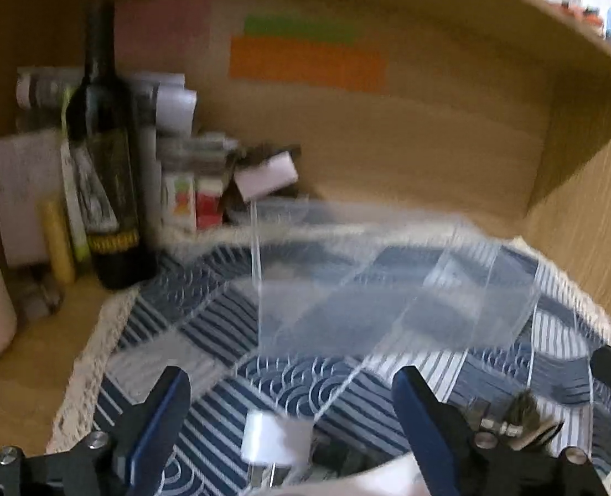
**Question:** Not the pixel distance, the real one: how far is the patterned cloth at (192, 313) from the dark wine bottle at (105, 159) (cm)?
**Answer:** 15.8 cm

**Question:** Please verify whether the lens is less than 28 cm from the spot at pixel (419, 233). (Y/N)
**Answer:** N

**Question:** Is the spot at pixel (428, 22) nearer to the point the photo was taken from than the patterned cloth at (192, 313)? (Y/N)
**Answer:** N

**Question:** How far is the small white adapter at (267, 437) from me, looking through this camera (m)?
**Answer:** 0.155 m

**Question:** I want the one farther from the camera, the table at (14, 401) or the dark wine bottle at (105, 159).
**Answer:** the dark wine bottle

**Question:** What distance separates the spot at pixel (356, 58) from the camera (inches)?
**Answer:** 15.8 in

